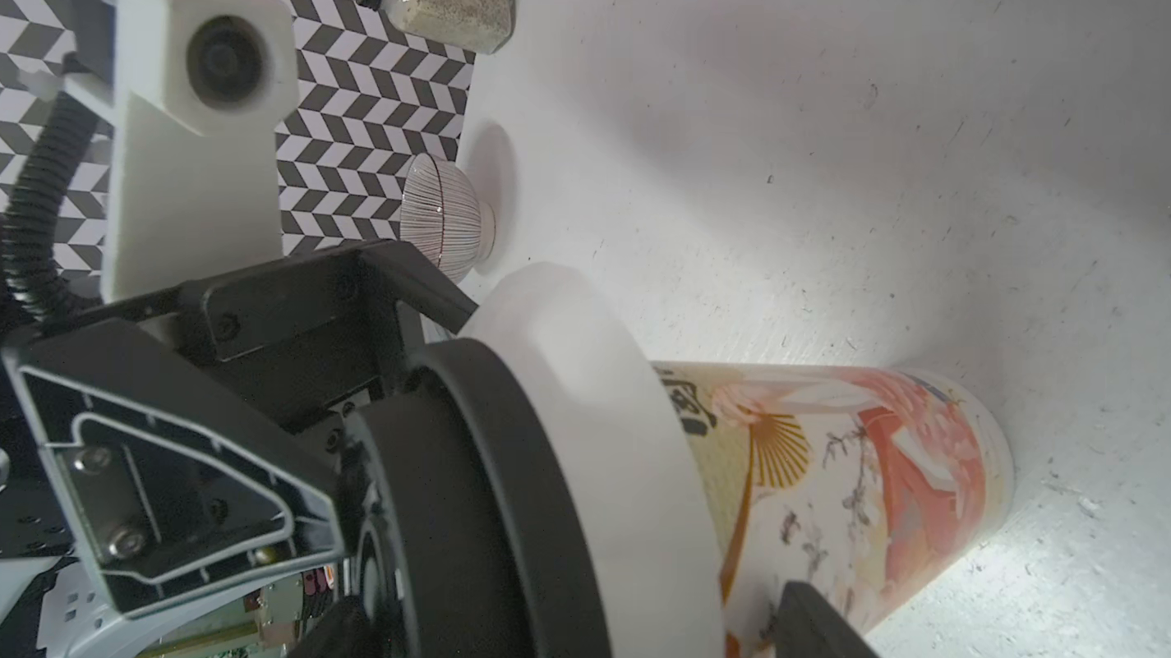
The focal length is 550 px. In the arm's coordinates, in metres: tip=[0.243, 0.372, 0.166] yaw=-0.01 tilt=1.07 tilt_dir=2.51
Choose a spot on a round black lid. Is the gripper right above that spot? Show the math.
Round black lid: pixel (505, 522)
Spot straight below the gripper: (940, 493)
Gap right in the image: about 0.020 m, ignoring height (the point only appears left of the landing spot because of the viewpoint)
Gap up in the image: about 0.023 m, ignoring height (the point only appears below the landing spot because of the viewpoint)
Image right, in the arm's axes = (cos(yaw), sin(yaw)) = (cos(-0.01), sin(-0.01)) = (1.000, -0.010)
Image up, in the arm's axes = (-sin(yaw), cos(yaw)) = (0.010, 1.000)
Move = gap right * image right + gap up * image up = 0.020 * (1.000, -0.010) + 0.023 * (0.010, 1.000) = (0.020, 0.023) m
Target = tip + move = (0.243, 0.372) + (0.020, 0.023) = (0.263, 0.395) m
Distance to move = sqrt(0.020^2 + 0.023^2) = 0.030 m
Lined up (within 0.02 m)? 0.030 >= 0.02, so no
